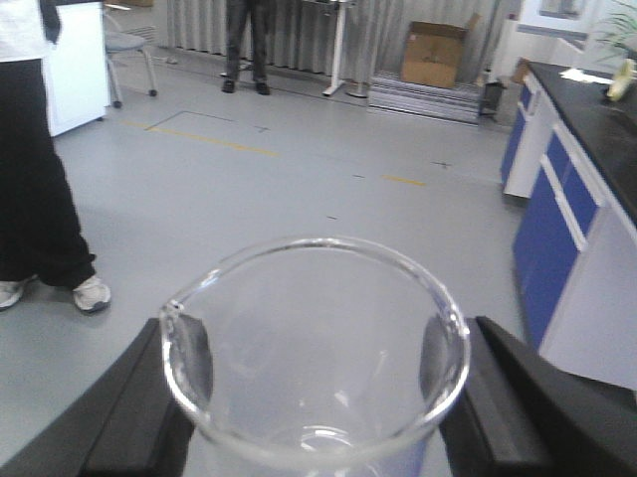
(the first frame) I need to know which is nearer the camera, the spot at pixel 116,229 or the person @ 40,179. the person @ 40,179
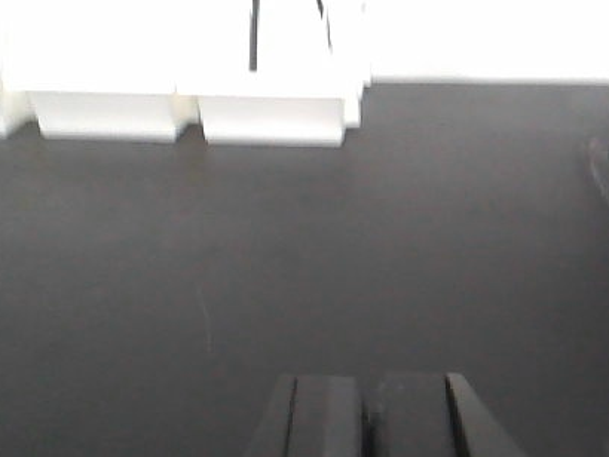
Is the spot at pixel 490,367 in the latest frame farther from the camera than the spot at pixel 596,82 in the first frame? no
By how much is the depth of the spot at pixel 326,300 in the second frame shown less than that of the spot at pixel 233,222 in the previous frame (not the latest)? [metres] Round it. 1.9 m
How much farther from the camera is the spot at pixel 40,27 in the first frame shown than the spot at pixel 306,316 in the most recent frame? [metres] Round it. 0.8 m
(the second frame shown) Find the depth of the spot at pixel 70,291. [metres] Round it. 0.5 m
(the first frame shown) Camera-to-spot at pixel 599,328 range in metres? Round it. 1.5 m
